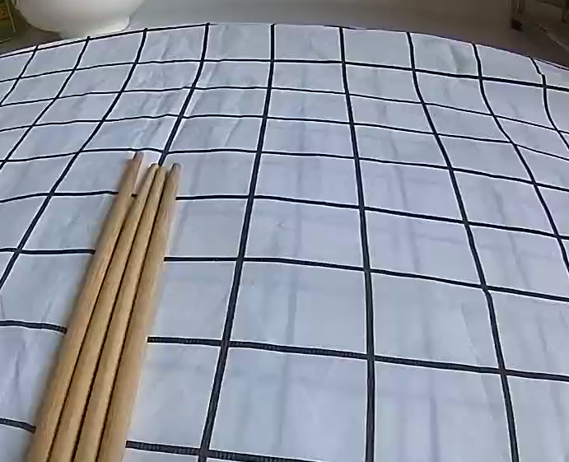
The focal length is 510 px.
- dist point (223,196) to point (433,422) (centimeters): 12.9
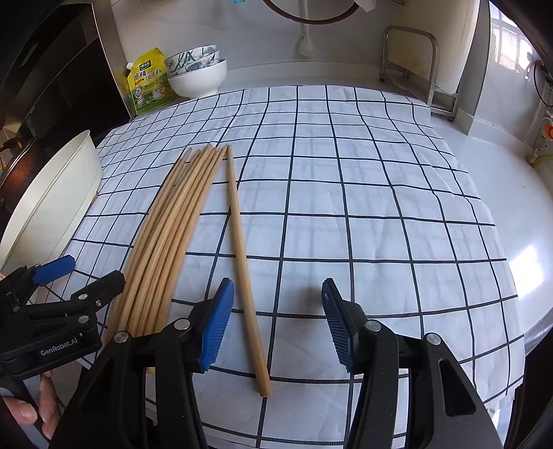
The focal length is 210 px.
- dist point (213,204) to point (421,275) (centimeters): 17.8
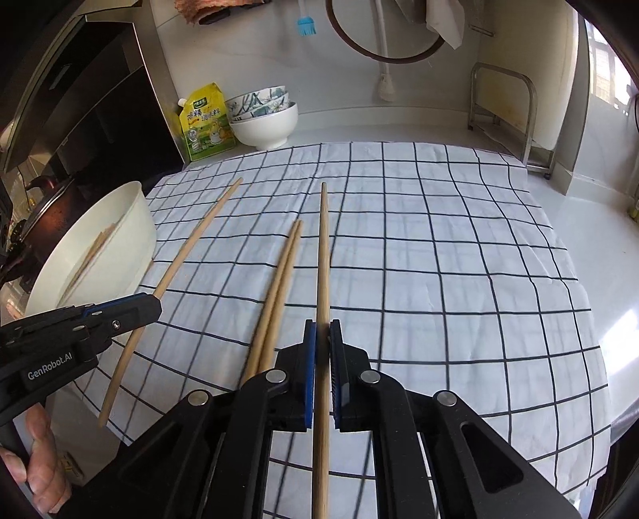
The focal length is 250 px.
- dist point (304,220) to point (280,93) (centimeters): 28.1
